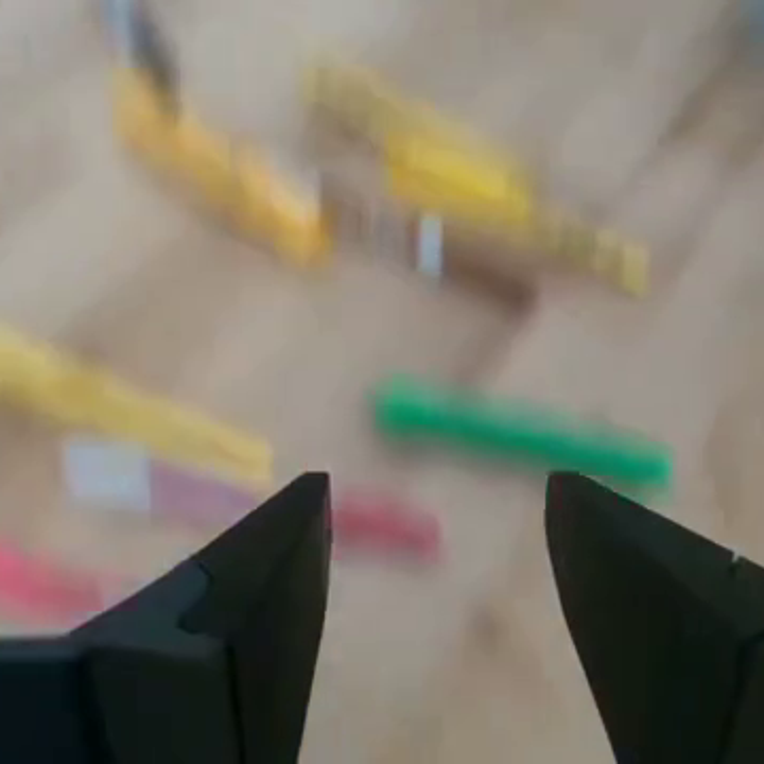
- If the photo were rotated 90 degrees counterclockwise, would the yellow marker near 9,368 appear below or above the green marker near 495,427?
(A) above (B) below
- (B) below
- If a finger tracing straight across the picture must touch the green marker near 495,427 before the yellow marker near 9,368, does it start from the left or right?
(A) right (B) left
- (A) right
